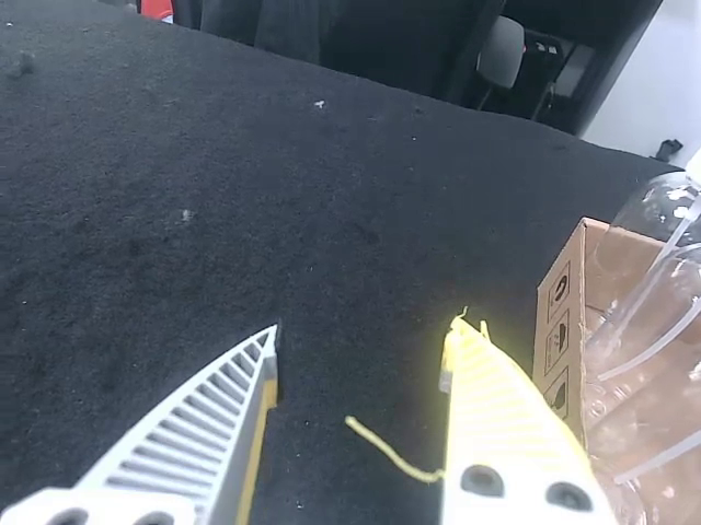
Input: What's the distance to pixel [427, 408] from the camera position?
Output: Roughly 228mm.
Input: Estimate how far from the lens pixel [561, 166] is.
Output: Around 386mm.
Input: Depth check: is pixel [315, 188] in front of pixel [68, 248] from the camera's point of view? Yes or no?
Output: no
